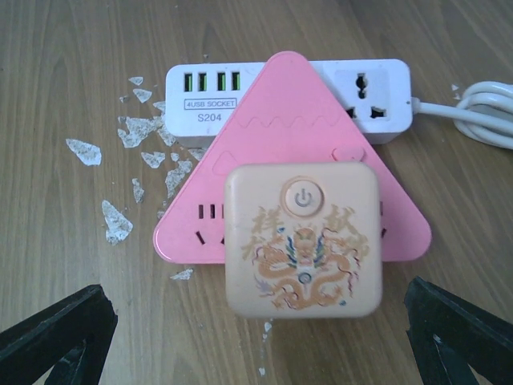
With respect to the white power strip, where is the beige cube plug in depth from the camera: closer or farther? closer
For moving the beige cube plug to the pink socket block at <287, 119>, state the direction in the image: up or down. up
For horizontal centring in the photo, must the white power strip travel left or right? left
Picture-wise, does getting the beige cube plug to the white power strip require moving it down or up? up
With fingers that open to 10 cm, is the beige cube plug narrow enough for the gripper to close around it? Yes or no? Yes
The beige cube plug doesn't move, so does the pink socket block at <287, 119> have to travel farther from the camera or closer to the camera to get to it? closer
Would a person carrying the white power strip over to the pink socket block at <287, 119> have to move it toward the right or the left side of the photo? left
